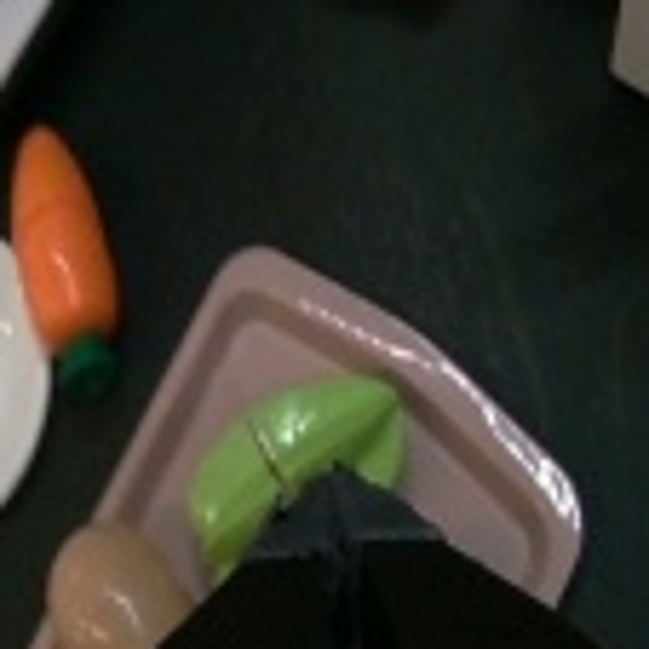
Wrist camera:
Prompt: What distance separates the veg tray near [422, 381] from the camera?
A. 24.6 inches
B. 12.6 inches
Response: B

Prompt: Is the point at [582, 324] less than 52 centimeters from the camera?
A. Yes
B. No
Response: A

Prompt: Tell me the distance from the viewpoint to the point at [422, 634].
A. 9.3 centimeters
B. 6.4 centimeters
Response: A

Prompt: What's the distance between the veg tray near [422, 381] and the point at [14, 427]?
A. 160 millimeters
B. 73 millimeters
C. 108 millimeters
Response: A

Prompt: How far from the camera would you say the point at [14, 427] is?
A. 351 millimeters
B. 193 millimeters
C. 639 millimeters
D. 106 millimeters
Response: A

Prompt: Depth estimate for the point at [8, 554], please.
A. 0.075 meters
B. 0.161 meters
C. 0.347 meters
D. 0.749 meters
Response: C

